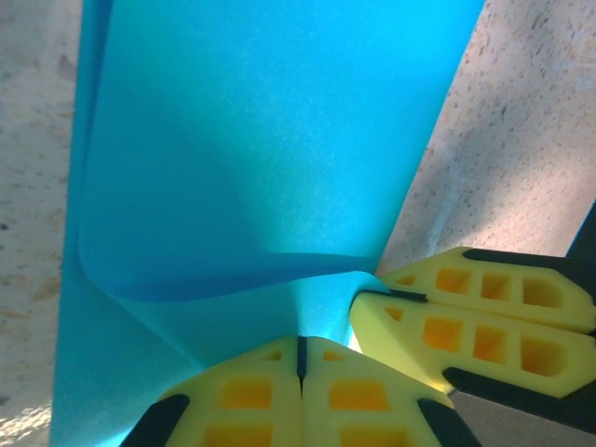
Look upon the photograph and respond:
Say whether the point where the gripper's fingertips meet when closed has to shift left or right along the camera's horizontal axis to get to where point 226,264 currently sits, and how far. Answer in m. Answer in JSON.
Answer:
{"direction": "left", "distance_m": 0.017}

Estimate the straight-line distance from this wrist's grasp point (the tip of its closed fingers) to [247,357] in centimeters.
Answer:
2.1

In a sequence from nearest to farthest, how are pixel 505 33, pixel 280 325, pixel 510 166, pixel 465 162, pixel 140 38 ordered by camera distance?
pixel 140 38, pixel 280 325, pixel 505 33, pixel 465 162, pixel 510 166

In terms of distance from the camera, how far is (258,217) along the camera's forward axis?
0.080 m

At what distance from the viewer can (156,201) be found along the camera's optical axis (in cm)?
6.3

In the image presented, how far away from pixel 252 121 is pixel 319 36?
22mm

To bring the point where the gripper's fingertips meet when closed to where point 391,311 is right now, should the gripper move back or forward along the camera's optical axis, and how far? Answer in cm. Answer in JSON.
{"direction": "forward", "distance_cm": 1.8}

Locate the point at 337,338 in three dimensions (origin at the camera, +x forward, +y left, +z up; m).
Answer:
(0.123, -0.013, -0.039)

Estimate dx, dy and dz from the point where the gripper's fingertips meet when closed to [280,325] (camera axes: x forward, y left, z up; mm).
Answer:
(7, 6, 6)

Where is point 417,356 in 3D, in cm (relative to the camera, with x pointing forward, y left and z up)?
(9.6, -3.2, -3.5)

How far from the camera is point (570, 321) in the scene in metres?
0.095

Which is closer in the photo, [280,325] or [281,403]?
[281,403]

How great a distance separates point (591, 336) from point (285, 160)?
0.299 ft

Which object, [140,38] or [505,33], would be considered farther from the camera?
[505,33]

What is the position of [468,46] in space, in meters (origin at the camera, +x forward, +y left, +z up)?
(0.109, -0.052, 0.054)

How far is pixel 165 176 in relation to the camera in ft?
0.204

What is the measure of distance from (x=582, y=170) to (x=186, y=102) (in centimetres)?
36.0

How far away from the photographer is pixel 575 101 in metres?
0.207

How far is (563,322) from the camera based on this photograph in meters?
0.095

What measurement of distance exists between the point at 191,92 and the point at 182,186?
1.6cm

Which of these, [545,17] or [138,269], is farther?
[545,17]

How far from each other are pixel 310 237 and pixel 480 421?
0.062 metres

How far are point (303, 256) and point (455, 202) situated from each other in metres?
0.087

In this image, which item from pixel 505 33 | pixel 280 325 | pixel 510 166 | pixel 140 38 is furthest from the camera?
pixel 510 166

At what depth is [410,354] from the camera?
9.7cm

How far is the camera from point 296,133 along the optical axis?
78 millimetres

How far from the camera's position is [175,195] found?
6.5cm
